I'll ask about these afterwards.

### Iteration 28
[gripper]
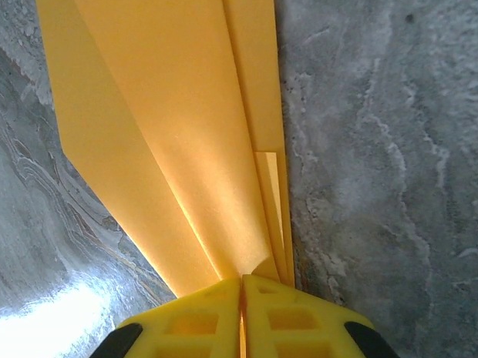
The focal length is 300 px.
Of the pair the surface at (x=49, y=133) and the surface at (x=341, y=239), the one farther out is the surface at (x=49, y=133).
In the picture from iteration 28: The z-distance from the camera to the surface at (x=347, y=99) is 3in.

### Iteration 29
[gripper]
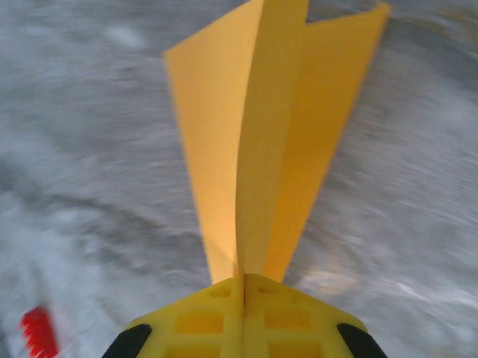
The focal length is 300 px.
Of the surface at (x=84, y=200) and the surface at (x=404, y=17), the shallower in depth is the surface at (x=404, y=17).
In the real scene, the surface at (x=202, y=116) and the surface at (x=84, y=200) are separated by 7in, point to point.
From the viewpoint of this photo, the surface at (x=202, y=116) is 7in away.
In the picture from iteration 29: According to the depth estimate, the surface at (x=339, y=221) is 6in from the camera.
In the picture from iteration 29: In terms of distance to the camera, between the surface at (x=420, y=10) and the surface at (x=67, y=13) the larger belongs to the surface at (x=67, y=13).
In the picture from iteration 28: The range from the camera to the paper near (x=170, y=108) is 4in.
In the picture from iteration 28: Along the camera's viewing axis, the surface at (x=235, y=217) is 3in out.
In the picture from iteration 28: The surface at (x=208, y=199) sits 4in from the camera.
